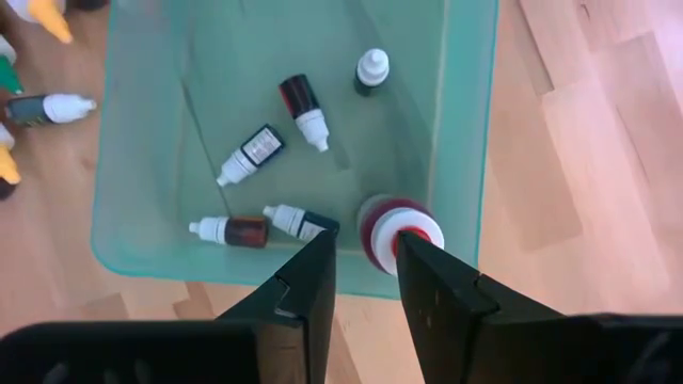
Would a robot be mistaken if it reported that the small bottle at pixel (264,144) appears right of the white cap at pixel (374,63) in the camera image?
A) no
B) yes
B

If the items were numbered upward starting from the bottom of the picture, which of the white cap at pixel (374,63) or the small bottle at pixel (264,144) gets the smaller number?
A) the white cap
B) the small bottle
B

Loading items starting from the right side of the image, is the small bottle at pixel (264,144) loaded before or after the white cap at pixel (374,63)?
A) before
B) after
B

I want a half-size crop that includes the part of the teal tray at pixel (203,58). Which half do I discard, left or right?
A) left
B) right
B

